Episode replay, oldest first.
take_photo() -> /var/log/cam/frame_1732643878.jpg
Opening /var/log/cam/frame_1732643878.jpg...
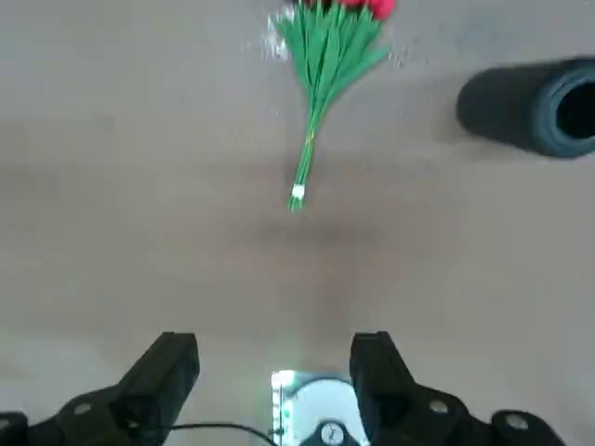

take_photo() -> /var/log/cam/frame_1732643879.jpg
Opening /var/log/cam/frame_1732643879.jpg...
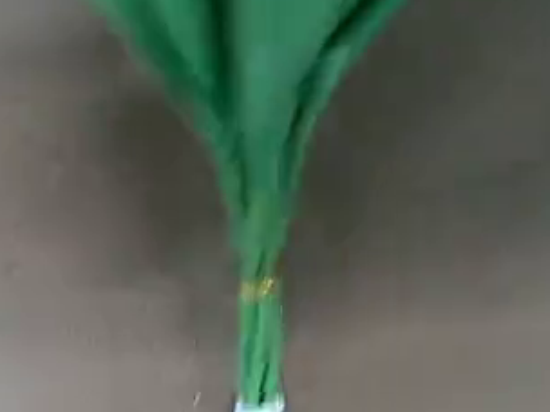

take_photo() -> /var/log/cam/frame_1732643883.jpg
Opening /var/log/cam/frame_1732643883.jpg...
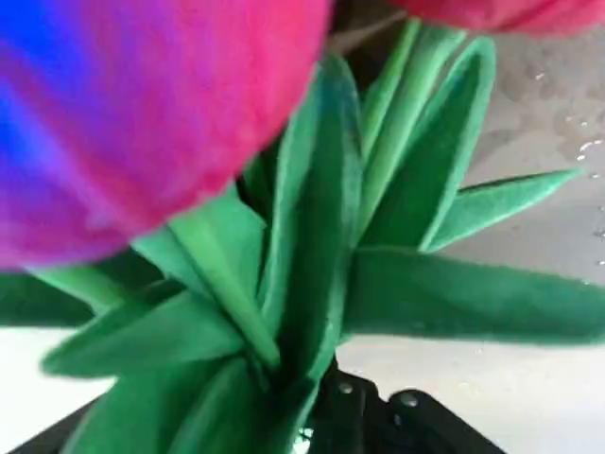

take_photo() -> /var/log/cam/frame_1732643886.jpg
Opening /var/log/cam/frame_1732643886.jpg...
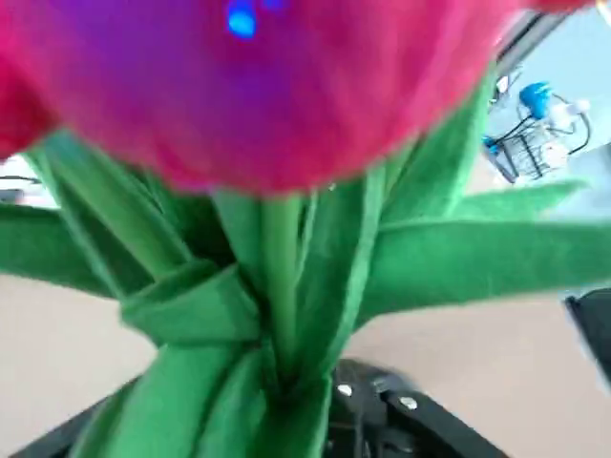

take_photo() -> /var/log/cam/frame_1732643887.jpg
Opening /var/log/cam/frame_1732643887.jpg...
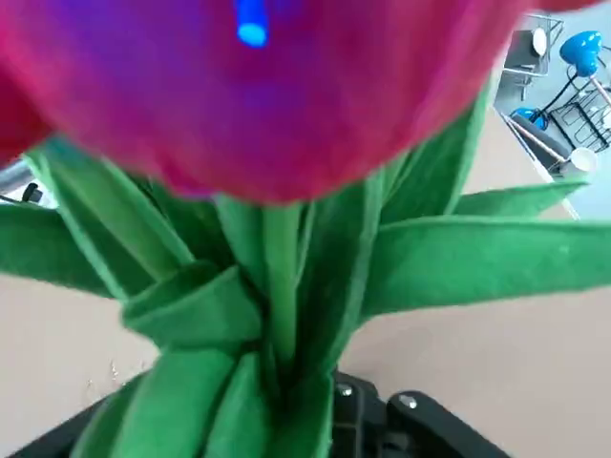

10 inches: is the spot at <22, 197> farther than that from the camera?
Yes
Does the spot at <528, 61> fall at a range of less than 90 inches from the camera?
Yes
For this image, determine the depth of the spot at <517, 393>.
Approximately 18.8 inches
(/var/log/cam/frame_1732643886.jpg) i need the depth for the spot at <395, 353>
Approximately 25.1 inches
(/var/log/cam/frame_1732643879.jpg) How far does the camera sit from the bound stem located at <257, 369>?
Approximately 9.9 inches
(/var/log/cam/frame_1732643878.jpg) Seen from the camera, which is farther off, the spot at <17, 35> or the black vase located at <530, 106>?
The spot at <17, 35>
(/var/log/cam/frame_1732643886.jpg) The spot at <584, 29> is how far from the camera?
Approximately 59.6 inches
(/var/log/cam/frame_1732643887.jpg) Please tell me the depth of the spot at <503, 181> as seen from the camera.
Approximately 22.6 inches
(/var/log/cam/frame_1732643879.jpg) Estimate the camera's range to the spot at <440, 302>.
Approximately 9.9 inches
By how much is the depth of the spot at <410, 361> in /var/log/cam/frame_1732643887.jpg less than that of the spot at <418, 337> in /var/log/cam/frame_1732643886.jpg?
6.3 inches
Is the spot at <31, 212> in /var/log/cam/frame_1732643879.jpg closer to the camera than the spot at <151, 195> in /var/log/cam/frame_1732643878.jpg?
Yes
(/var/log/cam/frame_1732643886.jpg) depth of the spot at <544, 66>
Approximately 65.8 inches
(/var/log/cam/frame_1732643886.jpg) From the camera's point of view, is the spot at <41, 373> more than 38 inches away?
No
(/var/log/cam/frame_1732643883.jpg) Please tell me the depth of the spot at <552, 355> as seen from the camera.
Approximately 7.2 inches
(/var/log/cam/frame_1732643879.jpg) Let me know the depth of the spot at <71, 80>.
Approximately 7.8 inches
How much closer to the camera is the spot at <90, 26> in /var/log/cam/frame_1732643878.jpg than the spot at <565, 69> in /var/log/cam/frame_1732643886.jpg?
46.1 inches
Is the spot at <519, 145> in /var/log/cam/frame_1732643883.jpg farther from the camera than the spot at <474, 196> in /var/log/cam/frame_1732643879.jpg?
No
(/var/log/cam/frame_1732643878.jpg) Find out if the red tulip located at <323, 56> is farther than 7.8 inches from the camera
Yes
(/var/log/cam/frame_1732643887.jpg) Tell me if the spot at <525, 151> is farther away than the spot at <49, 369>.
Yes
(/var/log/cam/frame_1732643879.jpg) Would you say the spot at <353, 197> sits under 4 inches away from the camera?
No
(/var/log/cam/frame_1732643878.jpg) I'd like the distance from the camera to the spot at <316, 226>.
Approximately 23.2 inches
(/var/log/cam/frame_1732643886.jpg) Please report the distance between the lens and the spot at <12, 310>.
Approximately 21.7 inches
